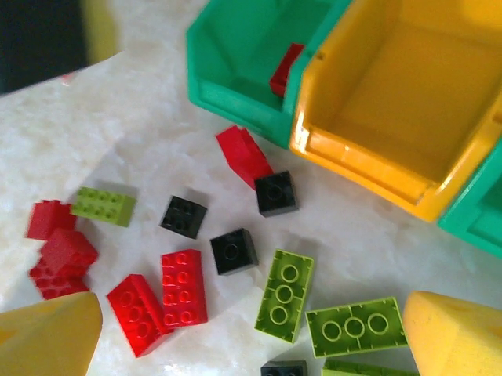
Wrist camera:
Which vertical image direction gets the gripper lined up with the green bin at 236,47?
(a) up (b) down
a
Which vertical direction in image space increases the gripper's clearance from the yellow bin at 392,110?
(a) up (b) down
b
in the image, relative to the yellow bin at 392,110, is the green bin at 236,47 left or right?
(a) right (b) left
b
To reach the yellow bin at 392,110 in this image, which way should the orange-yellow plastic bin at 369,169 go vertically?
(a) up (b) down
a
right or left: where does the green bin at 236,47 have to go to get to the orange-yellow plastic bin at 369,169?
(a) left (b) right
b
